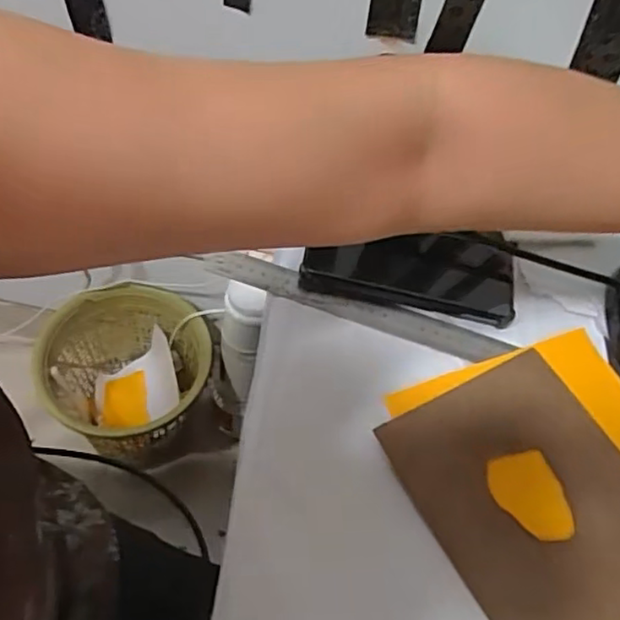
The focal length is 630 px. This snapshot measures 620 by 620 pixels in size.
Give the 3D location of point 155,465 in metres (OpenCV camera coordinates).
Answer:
(-0.287, 0.287, 1.165)

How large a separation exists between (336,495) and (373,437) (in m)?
0.05

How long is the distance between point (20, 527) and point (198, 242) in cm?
13.4

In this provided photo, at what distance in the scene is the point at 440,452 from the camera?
437 millimetres

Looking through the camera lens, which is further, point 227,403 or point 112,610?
point 227,403

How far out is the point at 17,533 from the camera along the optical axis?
24.4 centimetres

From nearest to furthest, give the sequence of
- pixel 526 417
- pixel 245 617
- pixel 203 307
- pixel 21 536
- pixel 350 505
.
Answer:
pixel 21 536 < pixel 245 617 < pixel 350 505 < pixel 526 417 < pixel 203 307

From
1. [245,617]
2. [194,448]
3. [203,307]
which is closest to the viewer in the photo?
[245,617]

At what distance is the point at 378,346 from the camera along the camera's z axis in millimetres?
479

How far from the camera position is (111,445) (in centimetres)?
101.2

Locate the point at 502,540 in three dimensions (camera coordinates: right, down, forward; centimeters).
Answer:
(12.1, 14.5, 41.6)

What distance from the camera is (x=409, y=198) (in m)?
0.29

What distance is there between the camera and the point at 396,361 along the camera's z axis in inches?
18.65

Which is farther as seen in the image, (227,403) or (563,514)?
(227,403)

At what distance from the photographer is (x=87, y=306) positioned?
1017 mm

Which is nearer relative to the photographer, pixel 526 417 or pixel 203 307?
pixel 526 417

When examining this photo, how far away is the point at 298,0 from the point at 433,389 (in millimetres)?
385

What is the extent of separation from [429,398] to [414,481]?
62 millimetres

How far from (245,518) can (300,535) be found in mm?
36

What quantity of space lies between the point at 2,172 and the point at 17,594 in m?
0.16

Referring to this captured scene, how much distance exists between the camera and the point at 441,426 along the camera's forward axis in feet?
1.46

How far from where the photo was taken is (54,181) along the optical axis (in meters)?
0.19

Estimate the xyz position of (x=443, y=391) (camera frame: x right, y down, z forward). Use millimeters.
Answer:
(94, 58, 463)
